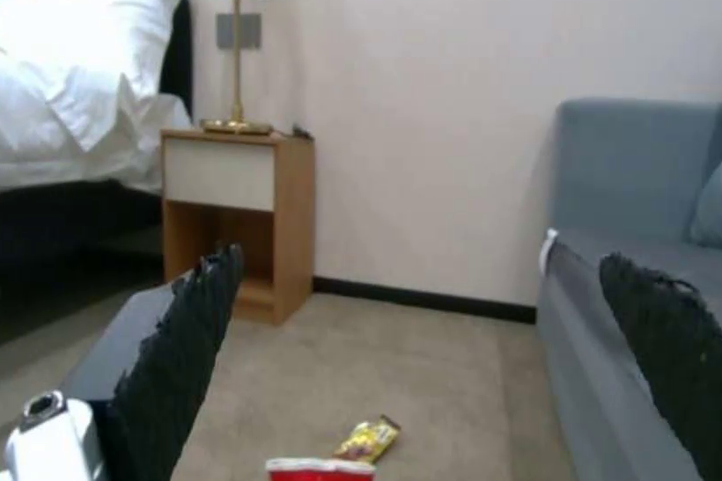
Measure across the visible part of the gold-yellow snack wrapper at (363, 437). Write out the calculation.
Actual size ≈ 7.4 cm
Edges: (353, 429), (382, 453)
Apparent size = √((382 − 353)² + (453 − 429)²) = 38 px
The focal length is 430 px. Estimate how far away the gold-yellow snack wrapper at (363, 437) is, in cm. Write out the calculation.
Distance = focal length × actual size ÷ apparent size = 430 × 7.4 ÷ 38 = 83.7 cm
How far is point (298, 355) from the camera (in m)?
1.194
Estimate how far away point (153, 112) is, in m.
1.365
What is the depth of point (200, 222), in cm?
153.4
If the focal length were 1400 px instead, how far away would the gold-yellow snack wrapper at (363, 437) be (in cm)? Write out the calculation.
Distance = focal length × actual size ÷ apparent size = 1400 × 7.4 ÷ 38 = 272.6 cm
